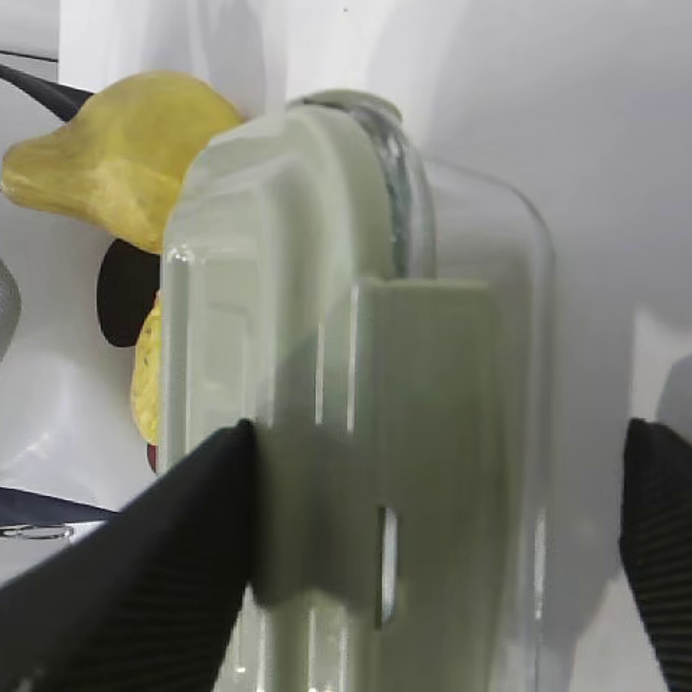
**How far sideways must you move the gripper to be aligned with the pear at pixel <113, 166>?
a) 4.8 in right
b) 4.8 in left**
b)

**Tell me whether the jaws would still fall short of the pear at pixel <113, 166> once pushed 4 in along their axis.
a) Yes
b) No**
a)

